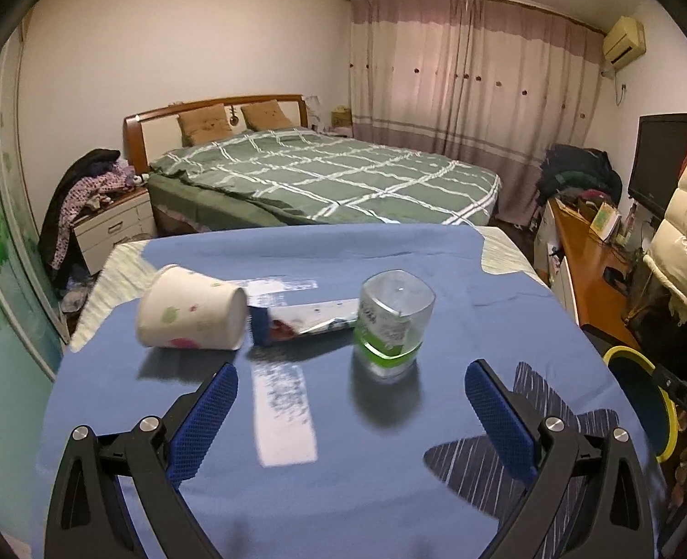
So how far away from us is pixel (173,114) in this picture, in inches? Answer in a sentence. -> Pixel (173,114) sits 64.4 in from the camera.
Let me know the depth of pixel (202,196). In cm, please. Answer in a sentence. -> Relative to the camera, pixel (202,196) sits at a depth of 123.8 cm.
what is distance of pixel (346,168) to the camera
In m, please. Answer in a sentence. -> Seen from the camera, pixel (346,168) lies at a depth of 1.530 m.
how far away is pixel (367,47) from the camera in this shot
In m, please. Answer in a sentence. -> Pixel (367,47) is at a depth of 2.541 m.
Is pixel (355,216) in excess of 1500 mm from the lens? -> No.
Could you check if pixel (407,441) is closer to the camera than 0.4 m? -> Yes.
